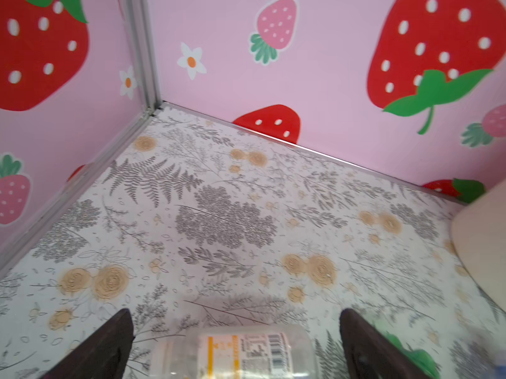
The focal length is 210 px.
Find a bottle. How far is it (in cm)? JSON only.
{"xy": [266, 351], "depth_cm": 19.3}
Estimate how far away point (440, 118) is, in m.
0.375
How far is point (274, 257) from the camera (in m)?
0.307
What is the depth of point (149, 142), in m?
0.404
